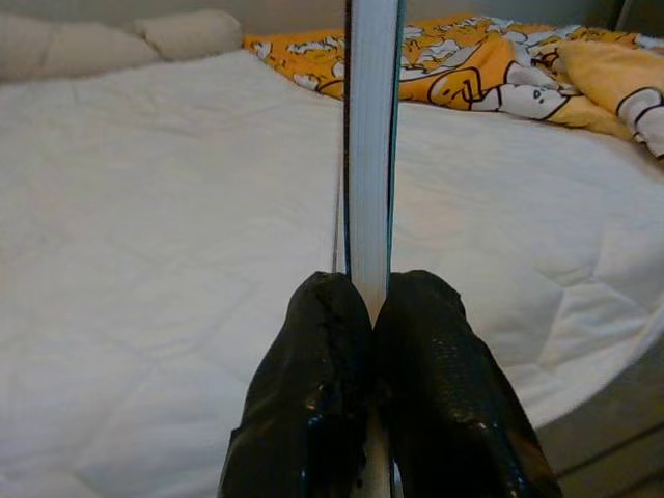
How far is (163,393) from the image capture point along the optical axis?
32.3 centimetres

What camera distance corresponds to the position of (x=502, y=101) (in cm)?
69.8

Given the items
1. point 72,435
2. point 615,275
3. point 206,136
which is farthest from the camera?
point 206,136

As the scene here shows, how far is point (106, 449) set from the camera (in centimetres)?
30.0

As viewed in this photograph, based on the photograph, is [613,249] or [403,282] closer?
[403,282]

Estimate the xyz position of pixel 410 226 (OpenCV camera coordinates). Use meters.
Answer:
(0.088, -0.023, 0.468)

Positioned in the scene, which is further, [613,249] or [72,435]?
[613,249]

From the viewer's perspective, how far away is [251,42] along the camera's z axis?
3.957 feet

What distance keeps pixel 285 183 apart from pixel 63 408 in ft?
1.140

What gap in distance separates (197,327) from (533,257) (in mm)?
332

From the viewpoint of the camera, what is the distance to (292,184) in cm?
55.5

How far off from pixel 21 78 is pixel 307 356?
1.281 meters

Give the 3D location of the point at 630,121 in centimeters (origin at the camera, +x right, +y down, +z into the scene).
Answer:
(40.7, -17.1, 57.1)

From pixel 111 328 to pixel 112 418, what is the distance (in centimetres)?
8.2

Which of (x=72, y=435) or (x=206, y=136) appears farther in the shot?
(x=206, y=136)

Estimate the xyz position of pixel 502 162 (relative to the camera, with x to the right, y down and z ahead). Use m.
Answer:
(0.235, -0.117, 0.577)

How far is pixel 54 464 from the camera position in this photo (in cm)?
29.3

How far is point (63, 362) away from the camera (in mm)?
335

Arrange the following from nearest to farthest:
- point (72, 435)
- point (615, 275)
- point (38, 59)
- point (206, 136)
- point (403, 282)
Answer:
point (403, 282)
point (72, 435)
point (615, 275)
point (206, 136)
point (38, 59)

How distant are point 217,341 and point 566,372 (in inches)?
12.58

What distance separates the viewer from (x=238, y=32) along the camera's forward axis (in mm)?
1219

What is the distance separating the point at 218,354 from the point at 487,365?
31.1 centimetres

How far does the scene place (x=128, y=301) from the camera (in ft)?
1.270
